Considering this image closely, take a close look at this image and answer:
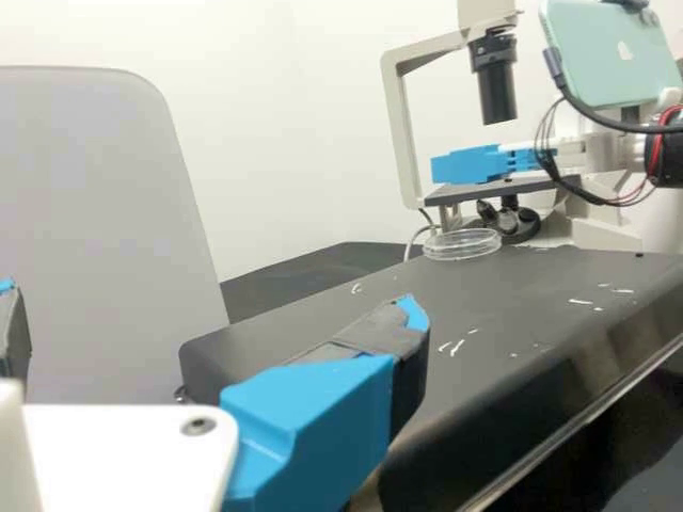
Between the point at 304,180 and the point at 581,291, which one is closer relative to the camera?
the point at 581,291

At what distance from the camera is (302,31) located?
4.395 feet

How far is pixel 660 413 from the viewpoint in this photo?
0.37 metres

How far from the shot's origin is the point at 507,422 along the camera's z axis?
240 mm

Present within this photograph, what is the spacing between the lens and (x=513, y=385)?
0.814ft

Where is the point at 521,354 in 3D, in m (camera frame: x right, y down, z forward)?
(0.104, 0.055, 0.274)

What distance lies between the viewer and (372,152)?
1.28 m

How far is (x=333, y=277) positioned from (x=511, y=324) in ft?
2.46

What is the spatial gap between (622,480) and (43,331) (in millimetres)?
424

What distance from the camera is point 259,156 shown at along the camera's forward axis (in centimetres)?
129.6

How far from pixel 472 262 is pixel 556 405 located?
23.2 centimetres

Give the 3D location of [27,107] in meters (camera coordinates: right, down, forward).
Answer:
(-0.238, -0.115, 0.370)

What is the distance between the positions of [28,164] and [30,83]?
0.06 metres

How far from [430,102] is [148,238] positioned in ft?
2.83

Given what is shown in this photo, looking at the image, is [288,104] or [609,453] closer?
[609,453]

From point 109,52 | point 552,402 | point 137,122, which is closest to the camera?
point 552,402

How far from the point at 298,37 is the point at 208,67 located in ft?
0.98

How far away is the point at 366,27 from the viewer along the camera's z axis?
3.891 ft

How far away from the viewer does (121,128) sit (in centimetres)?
41.8

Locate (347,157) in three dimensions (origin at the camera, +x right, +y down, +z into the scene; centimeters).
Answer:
(2.3, -28.4, 134.5)

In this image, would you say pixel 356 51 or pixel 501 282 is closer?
pixel 501 282

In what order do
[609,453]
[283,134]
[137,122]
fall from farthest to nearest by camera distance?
[283,134], [137,122], [609,453]

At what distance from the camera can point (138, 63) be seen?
3.593ft
